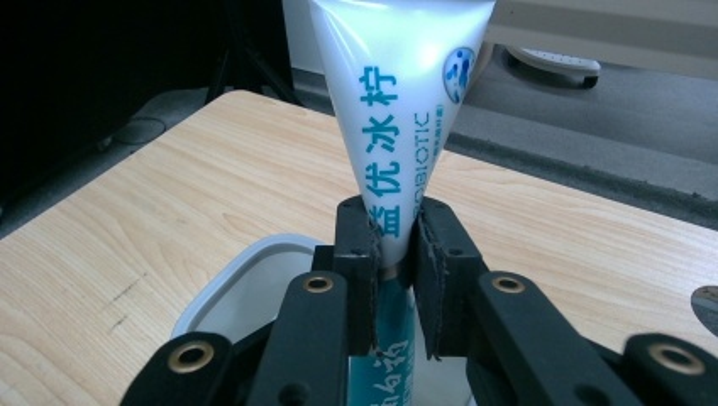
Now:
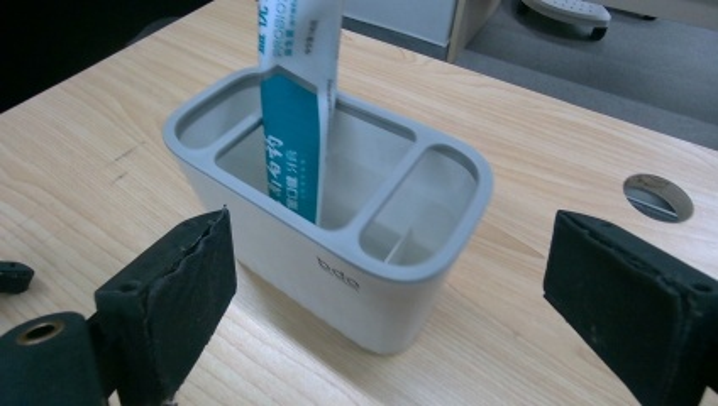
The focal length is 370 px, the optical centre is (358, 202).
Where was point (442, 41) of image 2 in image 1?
hidden
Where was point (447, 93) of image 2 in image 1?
[472, 194]
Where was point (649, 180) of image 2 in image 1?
[716, 291]
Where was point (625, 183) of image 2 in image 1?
[692, 298]
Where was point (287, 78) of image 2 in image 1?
hidden
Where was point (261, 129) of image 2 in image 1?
hidden
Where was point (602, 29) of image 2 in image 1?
[593, 78]
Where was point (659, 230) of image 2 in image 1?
out of view
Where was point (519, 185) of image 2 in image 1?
[571, 309]
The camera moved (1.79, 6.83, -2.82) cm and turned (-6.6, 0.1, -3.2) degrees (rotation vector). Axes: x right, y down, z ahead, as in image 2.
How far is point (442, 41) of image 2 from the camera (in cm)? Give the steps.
In image 1: hidden, so can't triangulate
Estimated depth ≈ 138.4 cm
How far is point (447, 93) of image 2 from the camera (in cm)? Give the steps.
In image 1: (472, 194)
Lens distortion: small
With the camera's turn undone = (472, 194) rotated by (6.6, -0.1, 3.2) degrees = (474, 158)
Shift in y = 158 − 93 = 65 px
Pixels from centre = 158 − 202 = -44 px
Depth = (focal length × move down − pixels from centre × move ahead) / shift = (370 × 6.83 − (-44) × (-2.82)) / 65 = (2527.1 − 124.08) / 65 = 2403.02 / 65 = 37.0 cm
